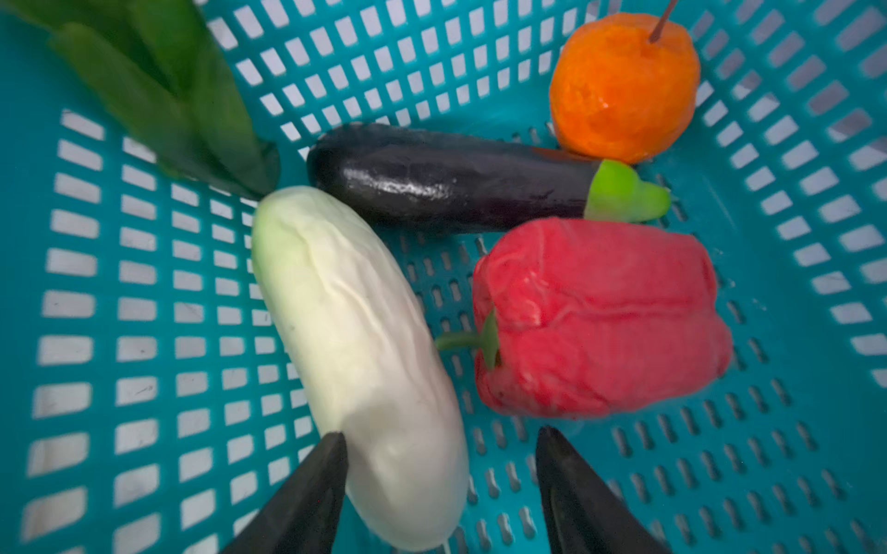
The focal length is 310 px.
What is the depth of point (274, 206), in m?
0.11
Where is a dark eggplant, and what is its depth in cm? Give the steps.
Pixel: (420, 179)
Edge pixels: (307, 164), (664, 213)
Size in the image = √((664 - 307)² + (213 - 164)²) = 360 px
True size ≈ 15.6 cm
Depth = focal length · true size / size in the image = 310 · 15.6 / 360 = 13.4 cm
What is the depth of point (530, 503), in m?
0.12
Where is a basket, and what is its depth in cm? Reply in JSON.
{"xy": [161, 430], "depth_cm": 8.5}
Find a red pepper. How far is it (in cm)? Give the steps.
Pixel: (614, 333)
Edge pixels: (599, 222), (605, 415)
Size in the image = √((605 - 599)² + (415 - 222)²) = 193 px
True size ≈ 5.2 cm
Depth = focal length · true size / size in the image = 310 · 5.2 / 193 = 8.4 cm
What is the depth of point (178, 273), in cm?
10.2
